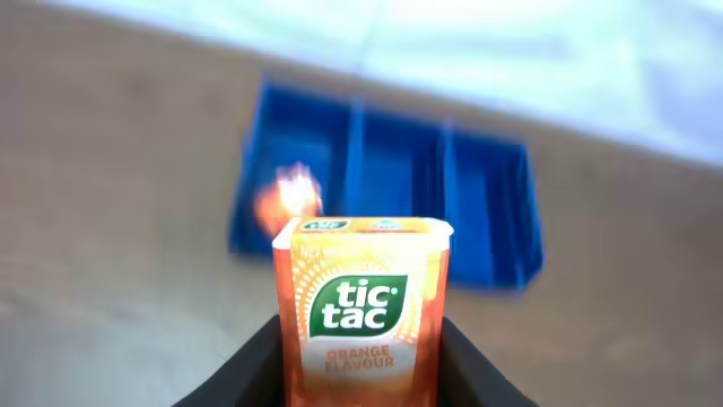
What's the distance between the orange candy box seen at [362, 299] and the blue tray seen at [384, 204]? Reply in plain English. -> roughly 347mm
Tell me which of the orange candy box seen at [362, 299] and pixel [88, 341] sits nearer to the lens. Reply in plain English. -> The orange candy box seen at [362, 299] is nearer the lens.
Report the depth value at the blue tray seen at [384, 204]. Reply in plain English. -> Around 418mm.
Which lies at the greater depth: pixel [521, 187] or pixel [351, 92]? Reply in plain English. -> Pixel [351, 92] sits farther back.
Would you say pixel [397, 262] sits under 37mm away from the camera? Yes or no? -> No.
